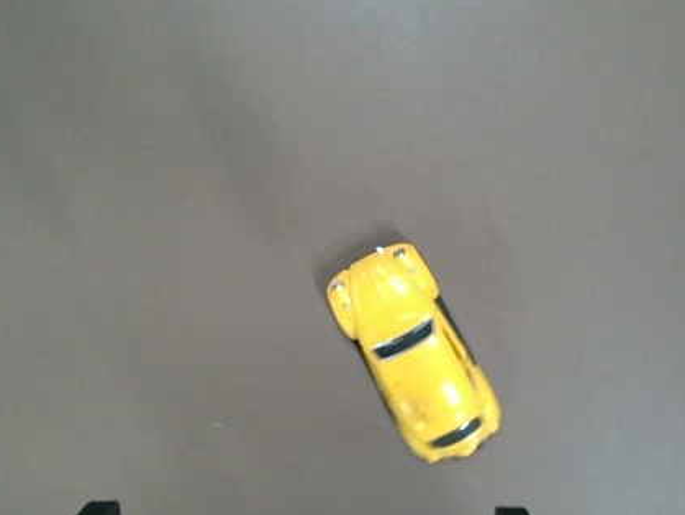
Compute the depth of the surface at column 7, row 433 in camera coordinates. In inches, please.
12.6
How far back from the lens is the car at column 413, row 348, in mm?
271
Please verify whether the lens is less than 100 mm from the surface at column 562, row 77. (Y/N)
N
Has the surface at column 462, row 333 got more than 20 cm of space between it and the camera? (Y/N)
Y
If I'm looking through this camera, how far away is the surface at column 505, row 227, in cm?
30.1
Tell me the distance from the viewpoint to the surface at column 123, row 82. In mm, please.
300
